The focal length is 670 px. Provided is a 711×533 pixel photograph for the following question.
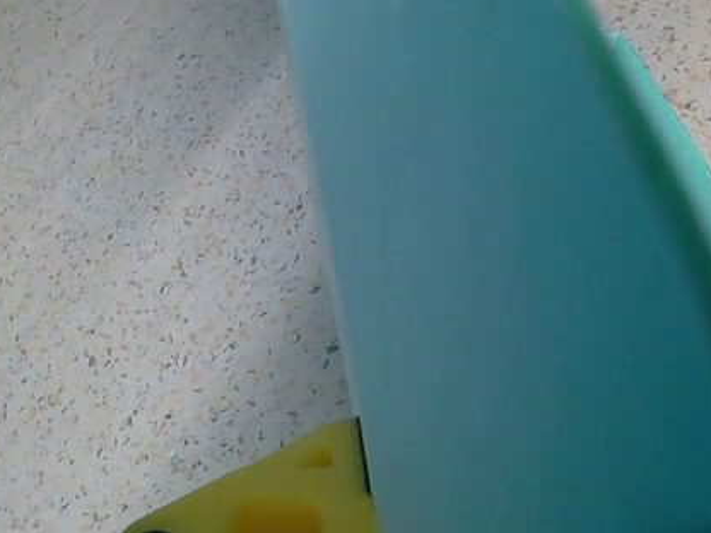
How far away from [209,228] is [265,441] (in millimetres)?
103

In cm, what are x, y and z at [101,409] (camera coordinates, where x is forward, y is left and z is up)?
(28.3, 10.4, -5.8)

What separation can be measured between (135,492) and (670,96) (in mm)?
244

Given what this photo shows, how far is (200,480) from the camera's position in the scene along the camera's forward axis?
0.813 ft

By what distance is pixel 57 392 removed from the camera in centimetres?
29.8

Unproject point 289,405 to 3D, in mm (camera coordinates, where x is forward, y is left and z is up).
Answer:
(244, 23, -49)

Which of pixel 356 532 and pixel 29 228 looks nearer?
pixel 356 532

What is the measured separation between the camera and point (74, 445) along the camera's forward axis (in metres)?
0.28

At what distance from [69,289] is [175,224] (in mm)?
62

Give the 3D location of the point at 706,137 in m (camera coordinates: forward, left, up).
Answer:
(0.214, -0.118, 0.043)

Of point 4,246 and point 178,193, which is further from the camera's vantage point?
point 4,246

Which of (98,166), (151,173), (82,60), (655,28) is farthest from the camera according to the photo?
(82,60)

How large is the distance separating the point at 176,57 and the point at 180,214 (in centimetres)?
10.9

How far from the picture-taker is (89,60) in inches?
15.95

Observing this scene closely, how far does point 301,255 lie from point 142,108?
0.15 metres

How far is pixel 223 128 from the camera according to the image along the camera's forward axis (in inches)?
12.74

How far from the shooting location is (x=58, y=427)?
0.948 ft

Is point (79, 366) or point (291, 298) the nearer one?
point (291, 298)

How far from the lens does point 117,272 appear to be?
0.31 meters

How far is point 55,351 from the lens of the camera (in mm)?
310

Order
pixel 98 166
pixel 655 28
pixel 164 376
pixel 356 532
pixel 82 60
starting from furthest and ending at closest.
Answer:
pixel 82 60, pixel 98 166, pixel 164 376, pixel 655 28, pixel 356 532

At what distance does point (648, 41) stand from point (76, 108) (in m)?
0.31

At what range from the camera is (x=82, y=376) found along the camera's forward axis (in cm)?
29.5
